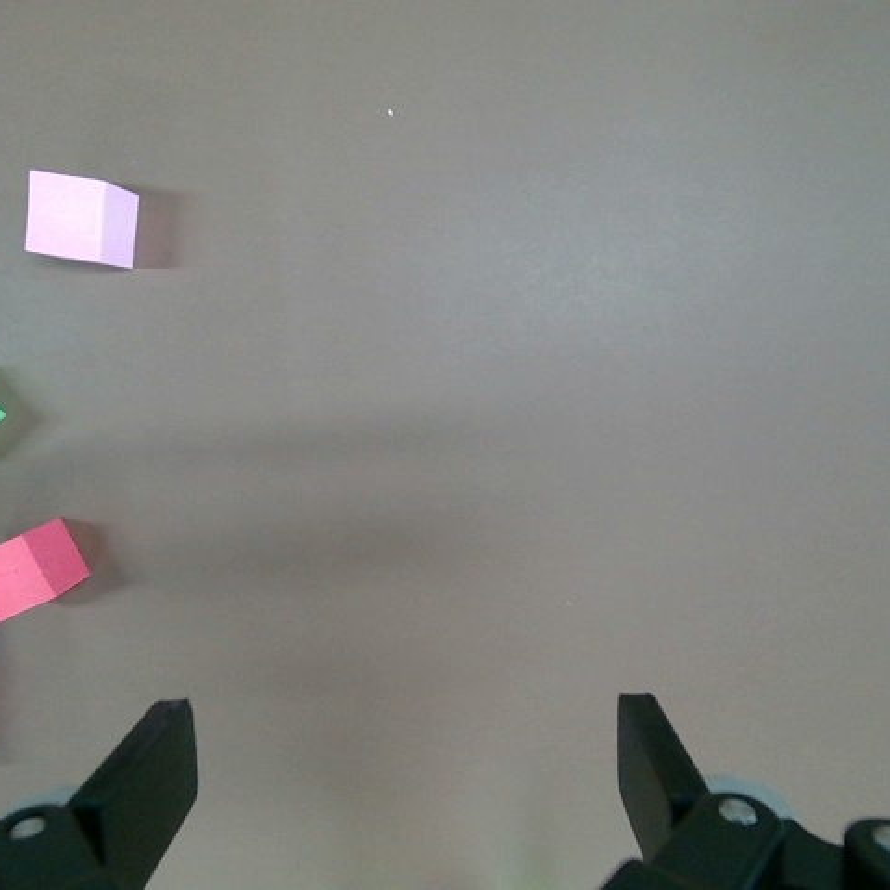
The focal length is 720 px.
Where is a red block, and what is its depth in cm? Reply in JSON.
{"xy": [36, 566], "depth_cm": 59.8}
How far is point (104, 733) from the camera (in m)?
0.684
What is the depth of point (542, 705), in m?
0.672
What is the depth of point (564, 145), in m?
0.596
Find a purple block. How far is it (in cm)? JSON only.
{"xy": [82, 217], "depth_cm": 55.3}
